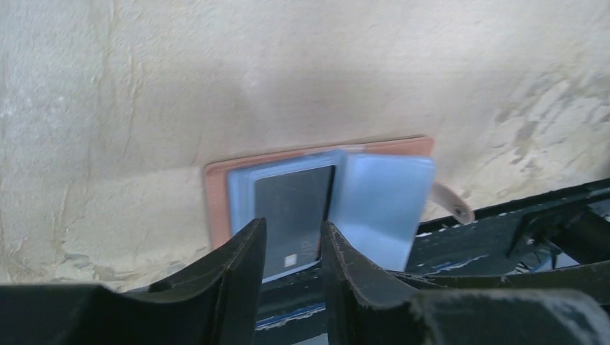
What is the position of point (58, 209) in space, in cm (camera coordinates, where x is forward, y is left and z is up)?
(15.2, 12.5, -1.7)

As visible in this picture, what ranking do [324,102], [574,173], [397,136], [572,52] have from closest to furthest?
[324,102] → [397,136] → [572,52] → [574,173]

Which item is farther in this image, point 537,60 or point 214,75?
point 537,60

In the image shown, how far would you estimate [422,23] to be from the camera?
175 millimetres

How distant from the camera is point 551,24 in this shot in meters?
0.22

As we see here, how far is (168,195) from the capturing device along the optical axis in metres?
0.17

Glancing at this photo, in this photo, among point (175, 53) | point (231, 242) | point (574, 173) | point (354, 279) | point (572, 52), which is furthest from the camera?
point (574, 173)

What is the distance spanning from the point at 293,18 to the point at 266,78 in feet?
0.10

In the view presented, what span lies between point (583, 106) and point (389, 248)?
0.24m

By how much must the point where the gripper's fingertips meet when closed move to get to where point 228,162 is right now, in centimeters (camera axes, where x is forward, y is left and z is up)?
(2.7, 3.8, 3.1)

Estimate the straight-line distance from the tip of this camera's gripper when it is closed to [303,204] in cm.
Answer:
5.1

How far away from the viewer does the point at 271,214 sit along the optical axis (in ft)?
0.63

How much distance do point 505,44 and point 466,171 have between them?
0.350 feet

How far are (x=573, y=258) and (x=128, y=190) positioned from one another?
49.3 cm

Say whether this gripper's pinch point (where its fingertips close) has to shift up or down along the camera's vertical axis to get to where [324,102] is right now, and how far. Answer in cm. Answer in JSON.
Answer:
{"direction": "up", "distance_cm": 6.6}

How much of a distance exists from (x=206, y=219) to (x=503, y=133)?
0.25 meters

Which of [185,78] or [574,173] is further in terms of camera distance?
[574,173]

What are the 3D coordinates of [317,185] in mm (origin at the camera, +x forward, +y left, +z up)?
(195, -5, -7)

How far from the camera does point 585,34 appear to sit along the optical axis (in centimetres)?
23.6

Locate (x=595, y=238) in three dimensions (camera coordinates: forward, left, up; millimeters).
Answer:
(368, -345, -77)

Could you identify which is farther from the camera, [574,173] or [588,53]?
[574,173]

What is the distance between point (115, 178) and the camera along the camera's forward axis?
0.15 metres

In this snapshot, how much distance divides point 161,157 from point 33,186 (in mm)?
56

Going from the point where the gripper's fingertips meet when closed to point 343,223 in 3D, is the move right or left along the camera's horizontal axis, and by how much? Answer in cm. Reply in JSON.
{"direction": "right", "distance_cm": 3.2}

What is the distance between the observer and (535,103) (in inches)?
10.21

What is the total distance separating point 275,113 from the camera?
0.17 metres

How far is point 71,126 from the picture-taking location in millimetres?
135
